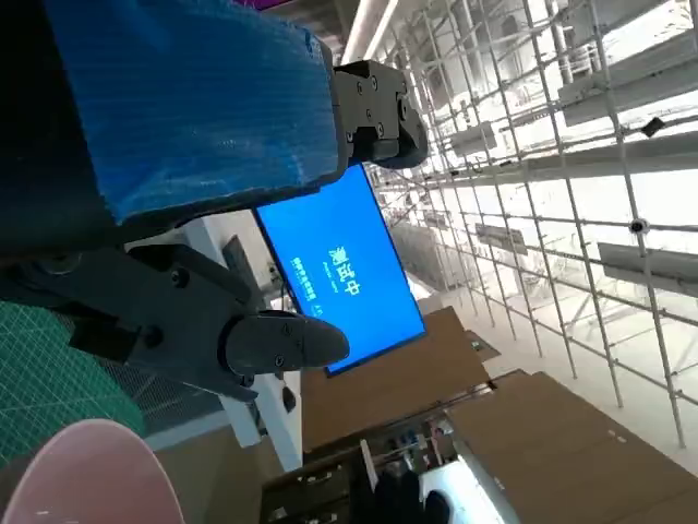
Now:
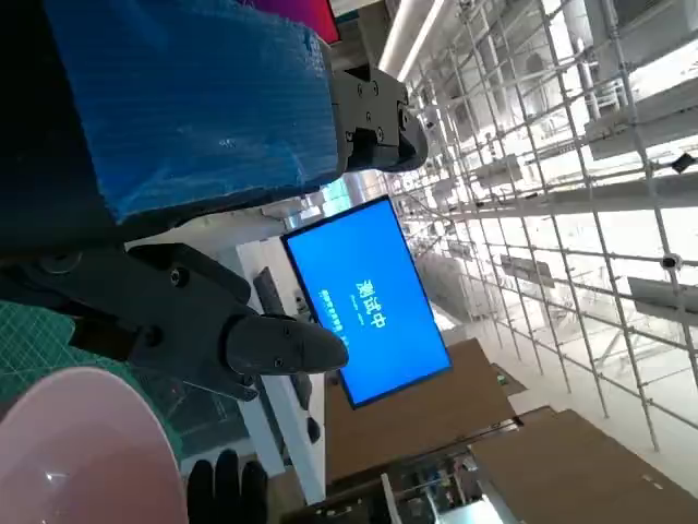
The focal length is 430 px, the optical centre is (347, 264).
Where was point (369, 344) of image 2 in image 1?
[343, 311]
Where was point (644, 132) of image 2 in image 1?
[615, 97]
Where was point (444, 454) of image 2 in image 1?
[421, 419]
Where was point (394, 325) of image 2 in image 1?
[368, 293]
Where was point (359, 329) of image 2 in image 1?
[333, 296]
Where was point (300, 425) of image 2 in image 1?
[276, 396]
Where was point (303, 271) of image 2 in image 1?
[274, 239]
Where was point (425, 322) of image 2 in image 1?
[401, 291]
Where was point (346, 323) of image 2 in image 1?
[319, 291]
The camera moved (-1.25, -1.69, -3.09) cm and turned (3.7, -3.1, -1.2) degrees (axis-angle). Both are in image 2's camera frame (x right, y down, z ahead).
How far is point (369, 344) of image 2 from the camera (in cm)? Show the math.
Match in image 1: (343, 311)
Lens distortion: small
Corrected for the turn = (343, 311) rotated by (-3.7, 3.1, 1.2) degrees = (365, 340)
Parallax in x = 365 - 369 = -4 px, too small to triangulate
Depth by eye ≈ 131.6 cm
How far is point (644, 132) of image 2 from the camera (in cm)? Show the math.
Match in image 1: (615, 97)
Lens distortion: small
Corrected for the turn = (615, 97) rotated by (-3.7, 3.1, 1.2) degrees = (645, 129)
Parallax in y = 129 - 132 = -3 px, too small to triangulate
Depth by eye ≈ 258.4 cm
